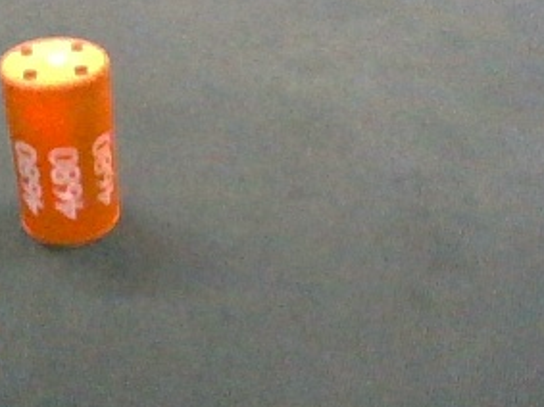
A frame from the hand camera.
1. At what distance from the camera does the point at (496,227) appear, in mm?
377mm.
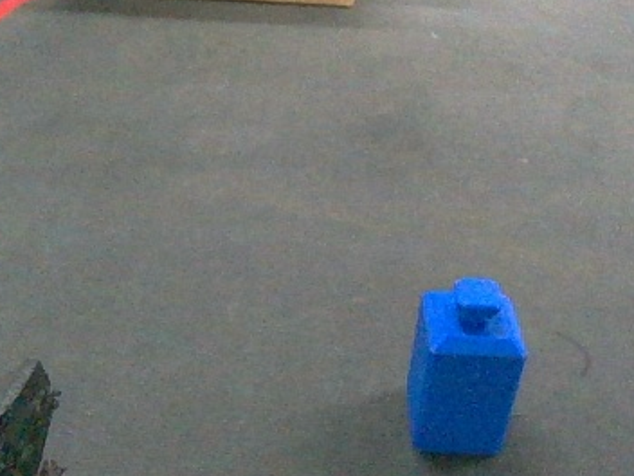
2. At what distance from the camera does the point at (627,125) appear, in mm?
779mm.
